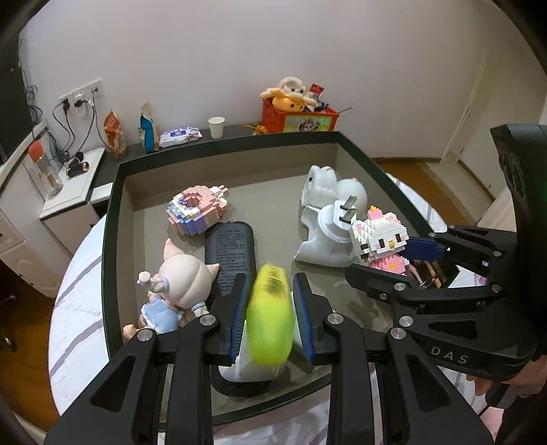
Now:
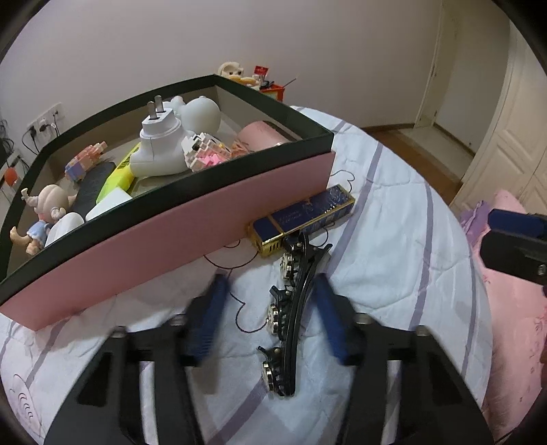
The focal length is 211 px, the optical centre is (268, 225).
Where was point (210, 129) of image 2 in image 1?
[358, 218]
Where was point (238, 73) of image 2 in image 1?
[300, 91]
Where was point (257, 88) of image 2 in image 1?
[312, 108]
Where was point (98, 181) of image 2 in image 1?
[244, 255]
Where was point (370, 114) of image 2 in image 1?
[401, 146]
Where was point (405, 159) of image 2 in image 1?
[429, 196]
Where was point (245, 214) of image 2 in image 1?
hidden
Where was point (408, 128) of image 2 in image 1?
[434, 162]
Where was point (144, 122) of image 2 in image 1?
[334, 221]
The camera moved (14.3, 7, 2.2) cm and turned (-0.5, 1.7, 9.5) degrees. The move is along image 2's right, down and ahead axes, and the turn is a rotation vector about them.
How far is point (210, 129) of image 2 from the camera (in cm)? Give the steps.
Same point in image 1: (358, 218)
Lens distortion: too large to triangulate
Estimated depth ≈ 18.8 cm
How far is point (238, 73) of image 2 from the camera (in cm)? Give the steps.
Same point in image 1: (300, 91)
Lens distortion: too large to triangulate
Estimated depth ≈ 73.2 cm
